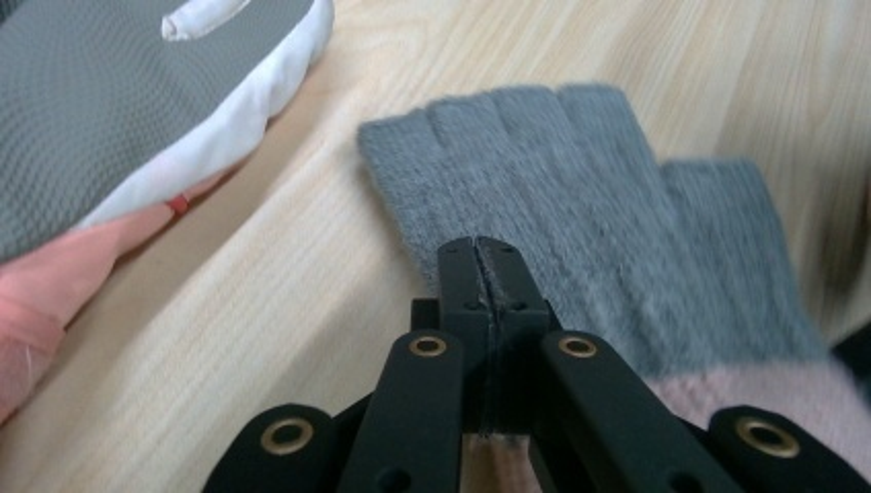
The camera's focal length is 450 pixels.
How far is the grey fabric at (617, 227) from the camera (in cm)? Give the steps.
Physical size: about 14.9 cm
Edge pixels: (367, 124), (798, 303)
Size in pixels = sqrt((798 - 367)^2 + (303 - 124)^2) = 467 px
Distance = focal length * physical size / size in pixels = 450 * 14.9 / 467 = 14.4 cm
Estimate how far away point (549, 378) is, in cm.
6.8
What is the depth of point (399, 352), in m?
0.07
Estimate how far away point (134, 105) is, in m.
0.11
